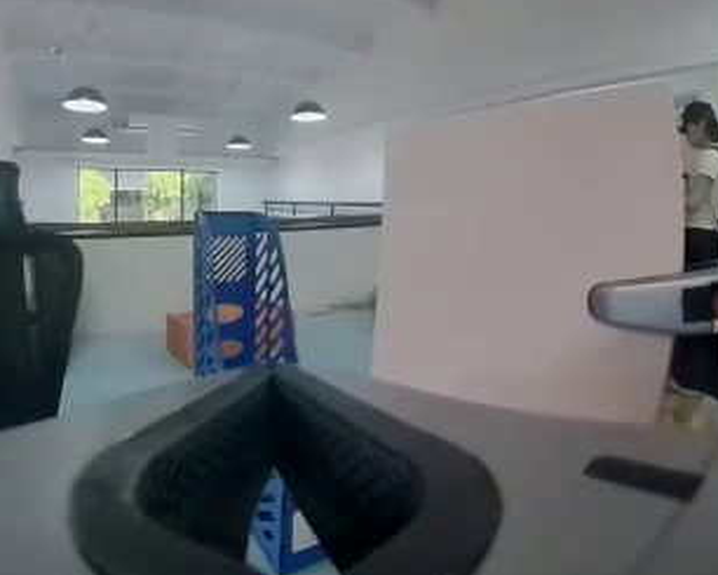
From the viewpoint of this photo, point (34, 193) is 3.902 meters away.
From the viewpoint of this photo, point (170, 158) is 4.886 meters away.
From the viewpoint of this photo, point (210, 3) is 2.933 meters away.
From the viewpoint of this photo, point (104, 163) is 4.393 meters away.
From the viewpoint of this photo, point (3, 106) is 3.033 meters away.
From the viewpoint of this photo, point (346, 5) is 3.433 meters away.
